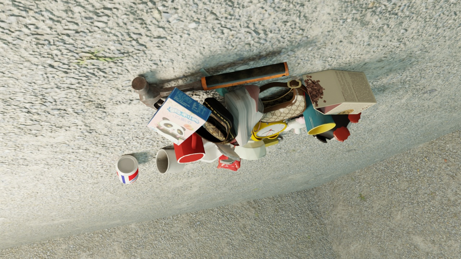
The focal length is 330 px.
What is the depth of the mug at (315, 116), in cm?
91.7
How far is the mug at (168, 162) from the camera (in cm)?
112.3
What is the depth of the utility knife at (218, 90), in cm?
74.4
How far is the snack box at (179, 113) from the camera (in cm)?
70.1
